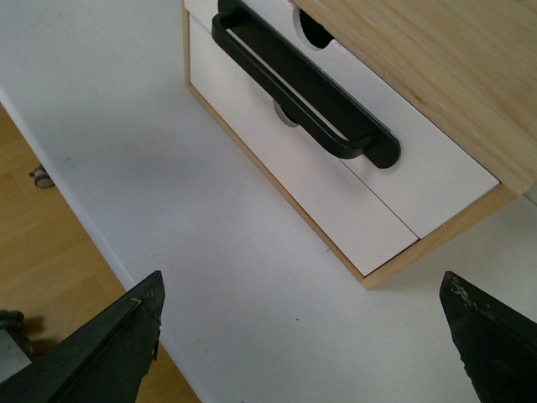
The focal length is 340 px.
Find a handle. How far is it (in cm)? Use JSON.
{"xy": [301, 84], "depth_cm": 25.3}
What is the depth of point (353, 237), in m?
0.328
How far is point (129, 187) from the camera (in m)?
0.368
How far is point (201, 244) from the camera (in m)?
0.351
